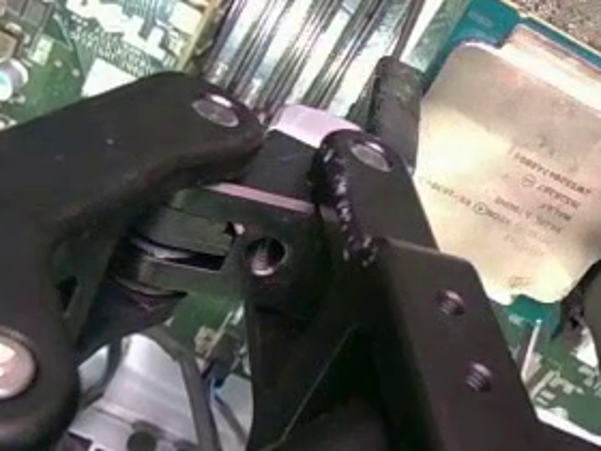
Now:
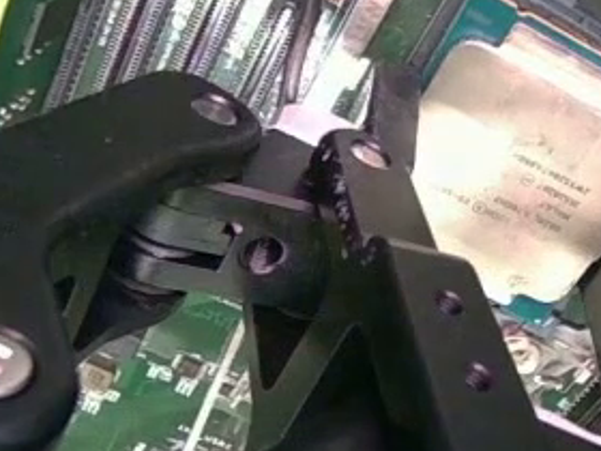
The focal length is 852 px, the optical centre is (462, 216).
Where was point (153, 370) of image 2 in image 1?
hidden
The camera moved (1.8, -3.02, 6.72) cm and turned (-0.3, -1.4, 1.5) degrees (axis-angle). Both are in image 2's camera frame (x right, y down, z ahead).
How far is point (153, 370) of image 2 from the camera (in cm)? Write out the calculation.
Match in image 1: hidden, so can't triangulate
Depth ≈ 18.7 cm
